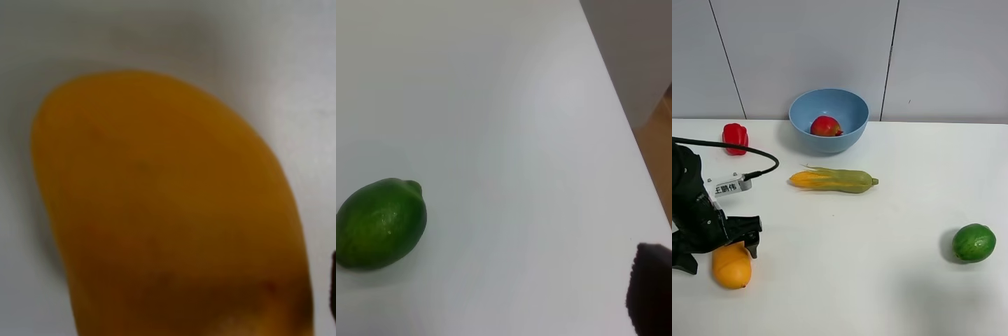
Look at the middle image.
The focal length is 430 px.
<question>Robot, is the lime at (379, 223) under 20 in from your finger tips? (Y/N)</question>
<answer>Y</answer>
